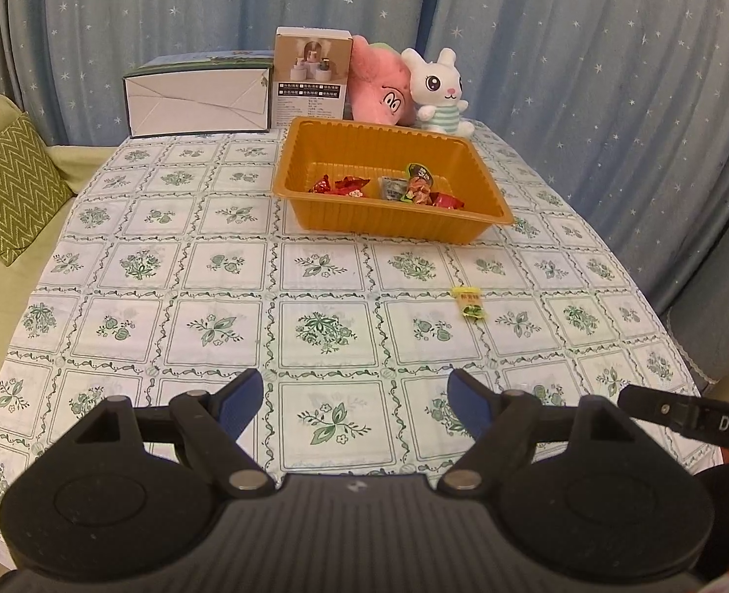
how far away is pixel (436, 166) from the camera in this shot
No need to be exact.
53cm

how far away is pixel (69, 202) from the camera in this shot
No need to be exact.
89cm

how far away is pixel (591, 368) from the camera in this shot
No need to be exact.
33cm

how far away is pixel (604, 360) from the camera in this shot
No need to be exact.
34cm

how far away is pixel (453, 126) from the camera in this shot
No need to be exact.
63cm

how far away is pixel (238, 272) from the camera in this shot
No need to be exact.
35cm

